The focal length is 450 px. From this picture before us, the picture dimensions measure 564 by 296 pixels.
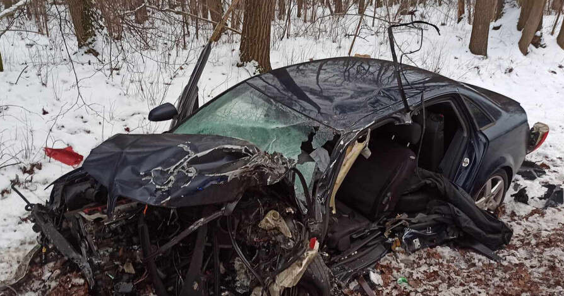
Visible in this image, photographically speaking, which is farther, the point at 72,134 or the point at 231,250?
the point at 72,134

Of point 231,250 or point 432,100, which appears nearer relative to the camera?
point 231,250

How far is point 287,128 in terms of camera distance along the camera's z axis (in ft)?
10.8

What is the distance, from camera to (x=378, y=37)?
1054cm

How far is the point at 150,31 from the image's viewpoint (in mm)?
9090

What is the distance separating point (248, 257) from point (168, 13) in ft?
25.3

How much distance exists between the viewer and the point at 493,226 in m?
3.87

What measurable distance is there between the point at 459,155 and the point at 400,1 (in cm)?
1264

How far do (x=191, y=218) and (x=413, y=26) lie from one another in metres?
2.17

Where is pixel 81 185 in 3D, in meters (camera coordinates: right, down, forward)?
(-1.35, 0.25, 3.02)

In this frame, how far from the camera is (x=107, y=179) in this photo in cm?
263

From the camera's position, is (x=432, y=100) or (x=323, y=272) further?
(x=432, y=100)

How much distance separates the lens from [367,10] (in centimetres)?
1408

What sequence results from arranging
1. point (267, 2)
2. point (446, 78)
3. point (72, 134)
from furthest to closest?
point (267, 2), point (72, 134), point (446, 78)

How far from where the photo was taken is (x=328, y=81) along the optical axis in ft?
12.4

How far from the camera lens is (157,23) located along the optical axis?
10.1 metres

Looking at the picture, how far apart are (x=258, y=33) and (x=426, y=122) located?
158 inches

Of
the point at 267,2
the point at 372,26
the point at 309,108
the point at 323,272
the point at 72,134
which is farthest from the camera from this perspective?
the point at 372,26

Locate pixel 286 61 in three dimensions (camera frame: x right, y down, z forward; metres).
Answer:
(0.08, -1.60, 8.38)

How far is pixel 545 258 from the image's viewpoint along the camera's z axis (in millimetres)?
3851

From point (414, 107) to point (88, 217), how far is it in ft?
7.87

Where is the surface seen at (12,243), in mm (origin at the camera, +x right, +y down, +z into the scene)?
(-2167, 771, 3570)

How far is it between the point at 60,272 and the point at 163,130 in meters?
2.81
